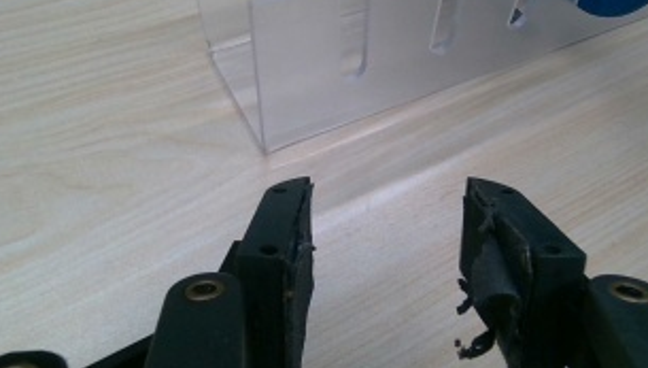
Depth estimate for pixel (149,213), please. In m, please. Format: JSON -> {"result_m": 0.166}
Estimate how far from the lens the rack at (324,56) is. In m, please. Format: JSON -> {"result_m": 0.151}
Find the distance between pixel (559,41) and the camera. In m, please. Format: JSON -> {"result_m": 0.217}
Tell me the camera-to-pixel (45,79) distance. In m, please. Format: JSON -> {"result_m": 0.200}
